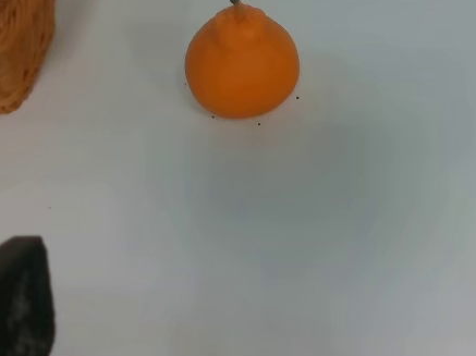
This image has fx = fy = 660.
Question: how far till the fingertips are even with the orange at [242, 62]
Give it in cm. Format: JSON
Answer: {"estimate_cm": 33.3}

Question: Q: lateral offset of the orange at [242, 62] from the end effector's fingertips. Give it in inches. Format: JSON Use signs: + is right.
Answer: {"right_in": -0.7}

